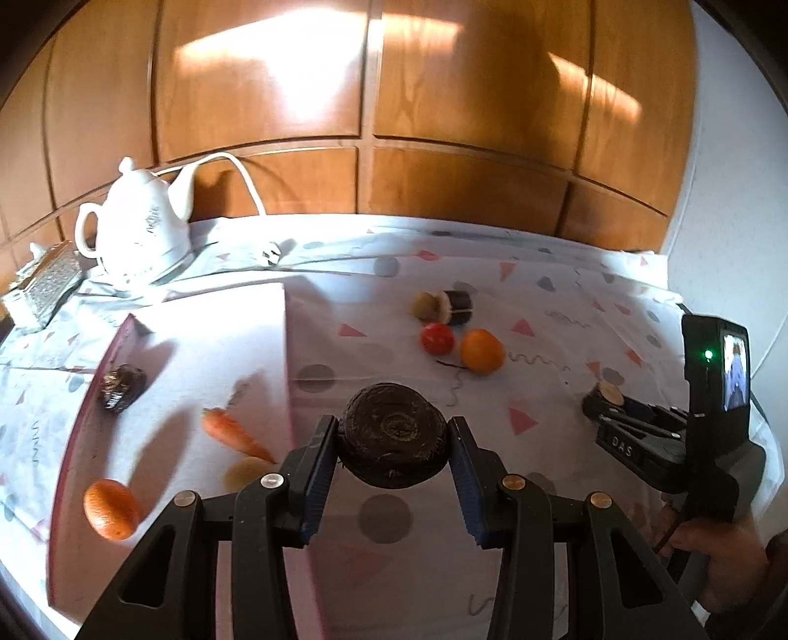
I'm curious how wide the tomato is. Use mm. Maybe 31 millimeters.
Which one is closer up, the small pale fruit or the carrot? The carrot is closer.
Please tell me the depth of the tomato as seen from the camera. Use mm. Depth: 261 millimeters.
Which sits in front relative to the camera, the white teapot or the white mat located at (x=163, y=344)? The closer one is the white mat.
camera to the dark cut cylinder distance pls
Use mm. 287 millimeters.
